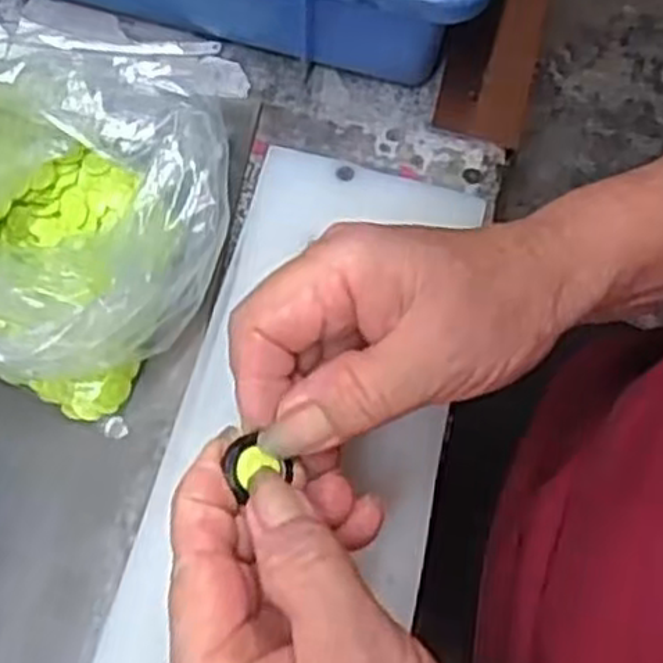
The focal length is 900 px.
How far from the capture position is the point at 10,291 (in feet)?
1.00

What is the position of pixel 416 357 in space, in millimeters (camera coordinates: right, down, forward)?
(22, 6, 256)

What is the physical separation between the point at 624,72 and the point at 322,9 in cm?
92.6

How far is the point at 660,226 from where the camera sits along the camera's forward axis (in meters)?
0.29

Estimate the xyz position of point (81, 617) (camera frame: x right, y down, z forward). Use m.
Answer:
(-0.085, 0.094, 0.313)

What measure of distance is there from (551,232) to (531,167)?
85.7 cm

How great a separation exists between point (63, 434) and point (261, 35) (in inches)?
7.79

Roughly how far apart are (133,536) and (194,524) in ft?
0.28

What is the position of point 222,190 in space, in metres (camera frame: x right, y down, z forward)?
(-0.042, -0.054, 0.338)

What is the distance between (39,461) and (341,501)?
0.12 meters

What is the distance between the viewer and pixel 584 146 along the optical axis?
1126mm

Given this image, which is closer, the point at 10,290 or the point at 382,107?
the point at 10,290

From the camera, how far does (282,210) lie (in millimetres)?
366

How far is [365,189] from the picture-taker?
14.72 inches

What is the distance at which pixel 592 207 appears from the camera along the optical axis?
0.29 m

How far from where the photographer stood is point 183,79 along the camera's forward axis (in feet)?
1.14

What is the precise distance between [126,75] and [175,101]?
0.073 ft

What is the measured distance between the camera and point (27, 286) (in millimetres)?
313

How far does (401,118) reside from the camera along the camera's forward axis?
39.6cm
